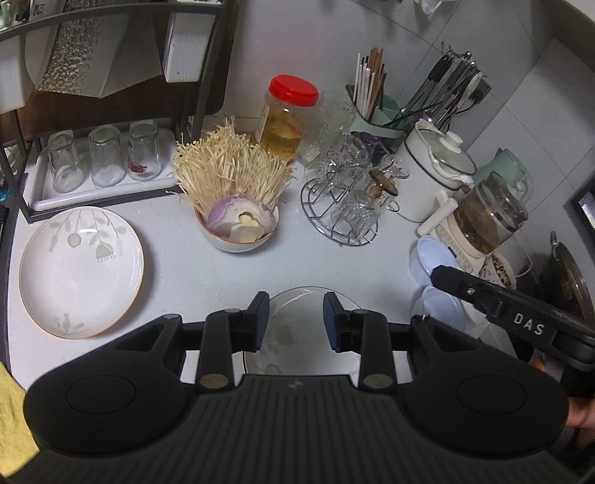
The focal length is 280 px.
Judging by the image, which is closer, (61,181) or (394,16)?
(61,181)

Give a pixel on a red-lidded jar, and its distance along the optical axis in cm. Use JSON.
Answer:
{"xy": [286, 119], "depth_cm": 47.3}

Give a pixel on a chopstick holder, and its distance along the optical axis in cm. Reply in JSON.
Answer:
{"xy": [372, 108], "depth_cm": 50.4}

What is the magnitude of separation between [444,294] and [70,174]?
69.7 centimetres

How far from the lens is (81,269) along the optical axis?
0.288 m

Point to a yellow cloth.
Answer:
(11, 420)

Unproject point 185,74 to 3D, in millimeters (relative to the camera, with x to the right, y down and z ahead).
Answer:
(-132, -189, 274)

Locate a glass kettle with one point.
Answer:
(490, 212)

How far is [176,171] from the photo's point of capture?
0.321 meters

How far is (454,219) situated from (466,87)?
0.329 m

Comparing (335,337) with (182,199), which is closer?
(335,337)

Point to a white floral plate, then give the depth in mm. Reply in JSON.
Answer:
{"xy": [80, 271], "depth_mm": 286}

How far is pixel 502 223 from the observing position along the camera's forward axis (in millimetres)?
505

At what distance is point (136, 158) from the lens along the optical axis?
372mm

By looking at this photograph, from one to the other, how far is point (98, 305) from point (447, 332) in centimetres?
36.2

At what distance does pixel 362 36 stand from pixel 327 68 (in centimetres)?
10.6

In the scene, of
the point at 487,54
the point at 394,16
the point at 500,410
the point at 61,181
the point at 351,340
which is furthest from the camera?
the point at 487,54

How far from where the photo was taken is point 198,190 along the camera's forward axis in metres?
0.334

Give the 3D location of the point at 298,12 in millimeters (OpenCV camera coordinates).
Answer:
(3, -385, 375)

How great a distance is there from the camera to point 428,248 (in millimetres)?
552

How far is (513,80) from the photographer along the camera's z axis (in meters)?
0.719

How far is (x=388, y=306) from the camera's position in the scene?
0.454 metres

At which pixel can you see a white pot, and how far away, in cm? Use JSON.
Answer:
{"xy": [435, 167], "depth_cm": 50.7}
